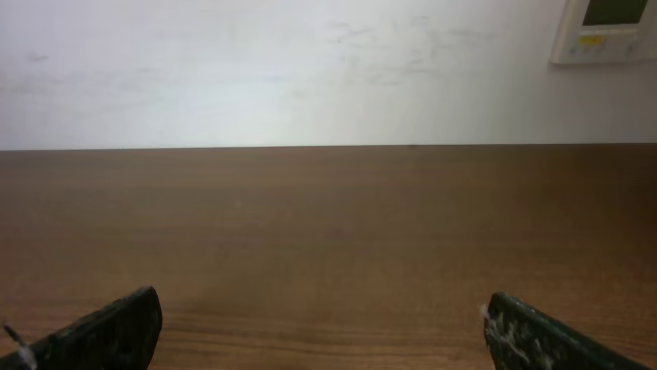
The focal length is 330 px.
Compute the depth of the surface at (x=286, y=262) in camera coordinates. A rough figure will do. 36 cm
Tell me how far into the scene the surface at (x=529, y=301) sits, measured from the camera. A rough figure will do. 30 cm
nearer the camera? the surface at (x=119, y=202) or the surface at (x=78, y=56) the surface at (x=119, y=202)
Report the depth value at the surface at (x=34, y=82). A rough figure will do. 60 cm
